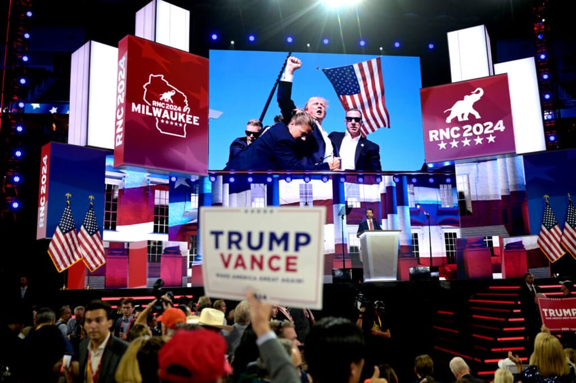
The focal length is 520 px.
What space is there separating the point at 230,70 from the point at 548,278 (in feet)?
40.2

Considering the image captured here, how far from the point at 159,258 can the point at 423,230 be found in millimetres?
10739

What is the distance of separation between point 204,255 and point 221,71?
16783 mm

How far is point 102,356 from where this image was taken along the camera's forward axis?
3891 mm

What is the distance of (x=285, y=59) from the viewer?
1917cm

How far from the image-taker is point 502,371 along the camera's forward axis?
540cm

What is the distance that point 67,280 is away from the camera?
14.0m

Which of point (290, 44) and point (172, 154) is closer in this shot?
point (172, 154)

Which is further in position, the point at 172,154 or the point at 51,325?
the point at 172,154

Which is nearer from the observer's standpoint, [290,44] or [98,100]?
[98,100]

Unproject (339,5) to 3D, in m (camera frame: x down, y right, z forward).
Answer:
(-6.74, 1.85, 18.78)

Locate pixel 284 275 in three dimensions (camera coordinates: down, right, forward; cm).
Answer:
(40, -1, 248)

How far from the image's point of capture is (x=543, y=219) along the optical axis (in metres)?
15.3

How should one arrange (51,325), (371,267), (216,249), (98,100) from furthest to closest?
(98,100) → (371,267) → (51,325) → (216,249)

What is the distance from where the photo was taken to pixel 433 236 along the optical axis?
2106 cm

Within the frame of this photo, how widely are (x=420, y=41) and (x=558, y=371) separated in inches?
685

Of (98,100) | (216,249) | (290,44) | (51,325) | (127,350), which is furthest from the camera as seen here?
(290,44)

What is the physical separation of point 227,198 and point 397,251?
711 cm

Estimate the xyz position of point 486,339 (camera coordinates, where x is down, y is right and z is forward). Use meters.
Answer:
(3.35, 4.50, 11.78)

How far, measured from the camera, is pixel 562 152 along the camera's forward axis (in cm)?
1642

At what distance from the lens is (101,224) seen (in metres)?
14.9

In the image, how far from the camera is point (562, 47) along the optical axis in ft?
70.2

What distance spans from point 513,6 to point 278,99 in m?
9.46
